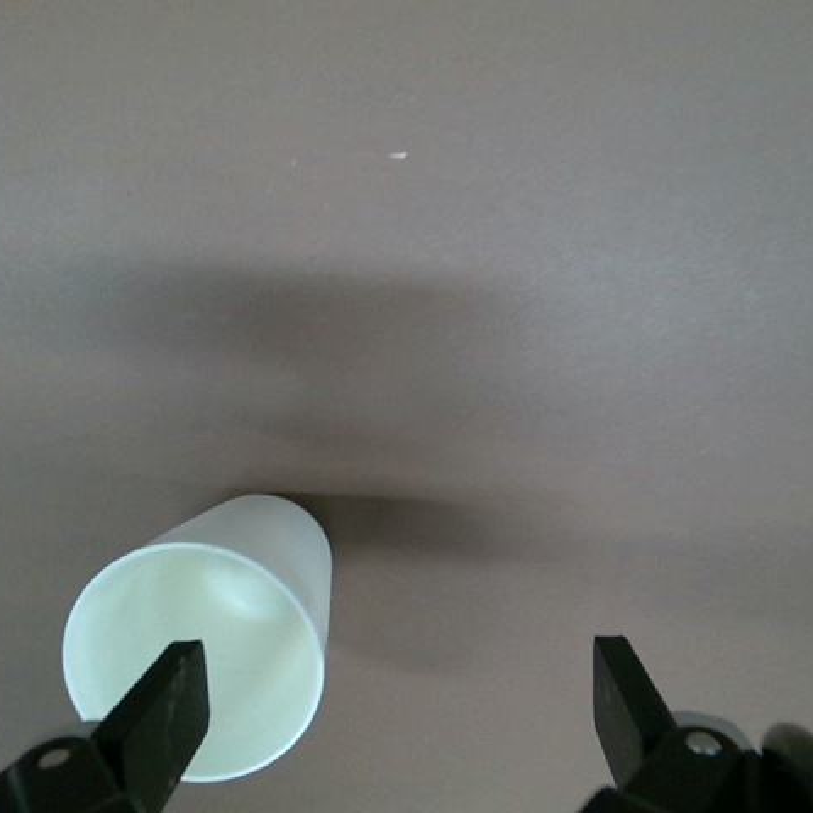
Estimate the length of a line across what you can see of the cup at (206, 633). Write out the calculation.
Actual size ≈ 7.3 cm
Endpoints: (157, 539), (273, 759)
Apparent size = √((273 − 157)² + (759 − 539)²) = 249 px
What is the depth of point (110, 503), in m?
0.264
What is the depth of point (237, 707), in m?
0.215
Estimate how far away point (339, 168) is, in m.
0.241
